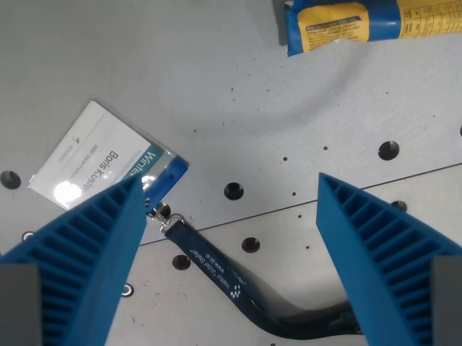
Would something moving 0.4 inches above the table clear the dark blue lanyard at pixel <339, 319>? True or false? false
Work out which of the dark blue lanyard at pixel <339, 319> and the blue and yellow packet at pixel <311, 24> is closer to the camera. the blue and yellow packet
